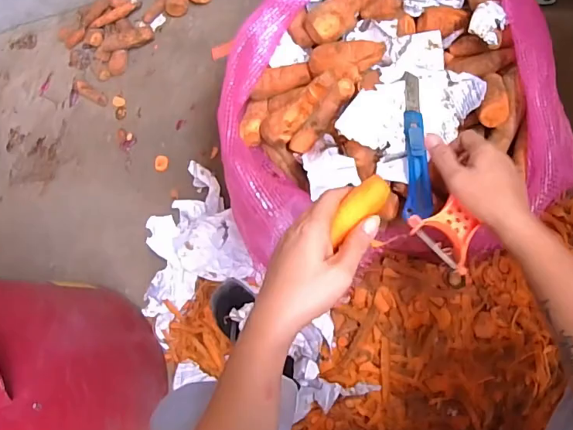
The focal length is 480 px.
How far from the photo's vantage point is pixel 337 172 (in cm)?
53.8

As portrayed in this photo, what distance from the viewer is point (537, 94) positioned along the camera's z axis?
1.591 ft

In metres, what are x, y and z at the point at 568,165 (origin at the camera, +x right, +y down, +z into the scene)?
(0.324, -0.057, 0.476)

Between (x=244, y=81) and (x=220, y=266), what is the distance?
1.255 feet

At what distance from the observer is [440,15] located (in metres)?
0.55

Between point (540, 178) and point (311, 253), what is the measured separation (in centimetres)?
29.8

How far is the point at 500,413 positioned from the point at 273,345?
541mm

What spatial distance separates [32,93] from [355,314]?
100.4 cm

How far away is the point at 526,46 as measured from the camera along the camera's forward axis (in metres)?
0.50

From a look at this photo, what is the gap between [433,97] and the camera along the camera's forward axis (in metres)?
0.55

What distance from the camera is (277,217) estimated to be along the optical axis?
518 mm

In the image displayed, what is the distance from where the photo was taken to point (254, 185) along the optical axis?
519 mm

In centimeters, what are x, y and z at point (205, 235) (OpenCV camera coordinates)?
(-14.9, 3.8, 85.8)

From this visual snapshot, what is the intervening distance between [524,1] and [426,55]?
0.17 m

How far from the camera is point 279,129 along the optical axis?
573 mm

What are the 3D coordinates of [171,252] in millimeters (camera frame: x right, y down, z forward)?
(-225, 72, 907)

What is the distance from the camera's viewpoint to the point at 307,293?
0.36 metres
